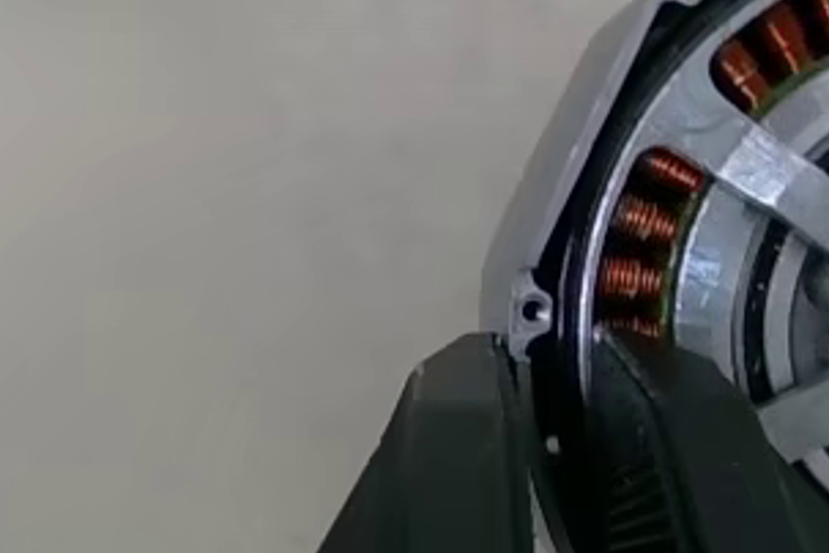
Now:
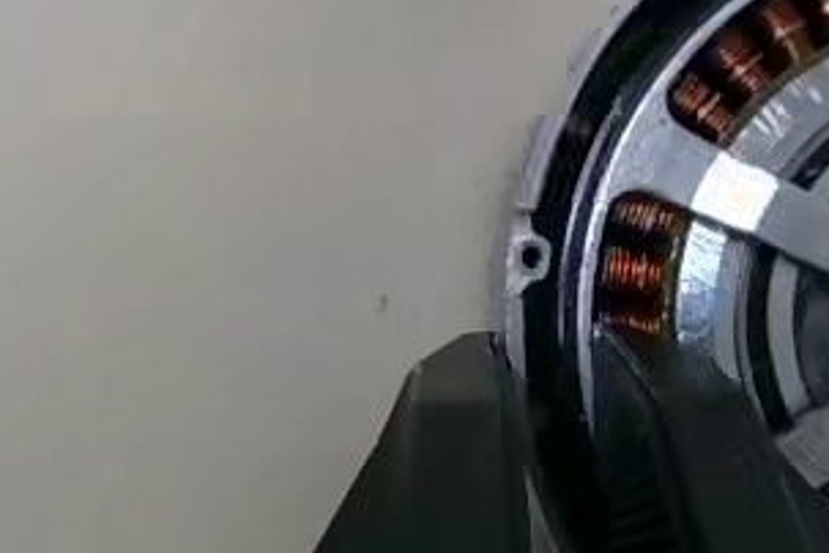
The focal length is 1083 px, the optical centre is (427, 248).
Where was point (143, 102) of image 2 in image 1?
out of view
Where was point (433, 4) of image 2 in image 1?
[142, 8]
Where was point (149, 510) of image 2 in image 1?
out of view
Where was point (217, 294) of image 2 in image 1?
[7, 287]
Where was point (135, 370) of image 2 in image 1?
out of view
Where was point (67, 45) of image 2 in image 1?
out of view
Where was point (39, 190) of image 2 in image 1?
out of view
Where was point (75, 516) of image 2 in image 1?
out of view
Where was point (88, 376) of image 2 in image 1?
out of view
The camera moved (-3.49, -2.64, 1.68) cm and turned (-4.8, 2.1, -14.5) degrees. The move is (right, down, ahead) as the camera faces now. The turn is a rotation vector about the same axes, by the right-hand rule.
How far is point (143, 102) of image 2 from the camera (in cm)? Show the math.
Match in image 1: out of view, so can't triangulate
Depth by eye ≈ 12.3 cm
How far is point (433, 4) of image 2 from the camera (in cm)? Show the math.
Match in image 1: (142, 8)
Lens distortion: small
Without the rotation = (142, 8) rotated by (4.8, -2.1, 14.5) degrees = (175, -163)
Shift in x = 175 − 433 = -258 px
Pixels from centre = 175 − 427 = -252 px
Depth = (focal length × move right − pixels from centre × move ahead) / shift = (1083 × (-3.49) − (-252) × 1.68) / (-258) = (-3779.67 − (-423.36)) / (-258) = -3356.31 / (-258) = 13.0 cm
